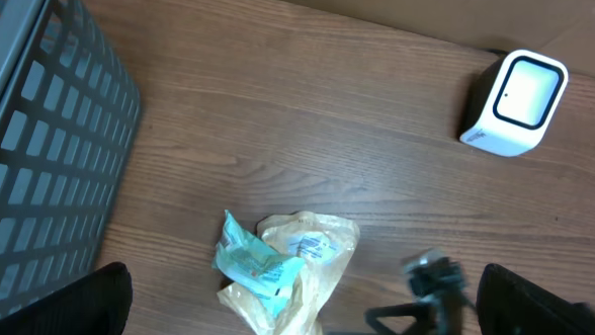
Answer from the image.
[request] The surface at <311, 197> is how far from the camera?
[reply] 46.0 cm.
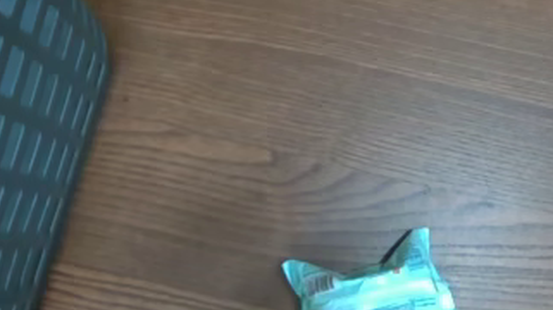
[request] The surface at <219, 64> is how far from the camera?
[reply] 48.7 cm.
